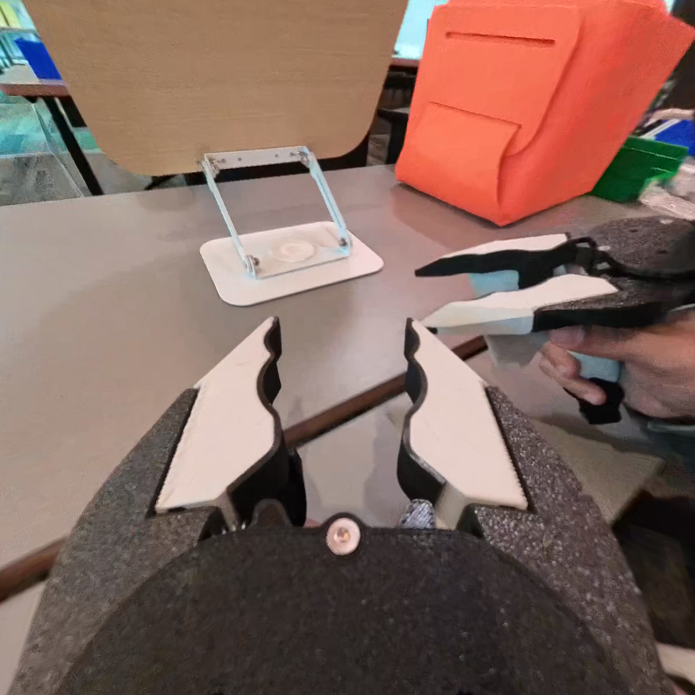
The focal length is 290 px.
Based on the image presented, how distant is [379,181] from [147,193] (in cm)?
47.1

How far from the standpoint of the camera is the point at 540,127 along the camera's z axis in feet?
1.395

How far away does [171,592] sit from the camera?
0.045 meters

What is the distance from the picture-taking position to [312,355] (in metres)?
0.292

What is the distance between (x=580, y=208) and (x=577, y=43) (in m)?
0.372

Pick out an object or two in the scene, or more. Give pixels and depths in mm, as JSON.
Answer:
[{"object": "white stand", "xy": [293, 259], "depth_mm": 398}, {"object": "grey table", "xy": [113, 300], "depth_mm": 327}, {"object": "green bin", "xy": [639, 169], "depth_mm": 644}, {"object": "orange fabric bag", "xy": [527, 113], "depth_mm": 420}]

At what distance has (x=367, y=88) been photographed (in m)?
0.378

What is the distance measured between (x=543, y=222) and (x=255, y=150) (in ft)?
1.783

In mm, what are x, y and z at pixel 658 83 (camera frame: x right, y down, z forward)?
(561, -477, 527)

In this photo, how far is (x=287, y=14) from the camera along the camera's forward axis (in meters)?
0.277

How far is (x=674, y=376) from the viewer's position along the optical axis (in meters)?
0.171

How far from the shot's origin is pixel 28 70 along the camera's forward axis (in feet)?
4.146

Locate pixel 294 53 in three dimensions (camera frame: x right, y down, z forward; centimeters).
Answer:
(-5.6, -31.0, 30.7)

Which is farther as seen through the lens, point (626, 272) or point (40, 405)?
point (40, 405)

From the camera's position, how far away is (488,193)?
0.494 m

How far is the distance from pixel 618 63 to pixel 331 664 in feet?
2.134

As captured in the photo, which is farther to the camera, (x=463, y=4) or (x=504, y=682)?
(x=463, y=4)

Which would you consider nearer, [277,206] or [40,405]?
[40,405]
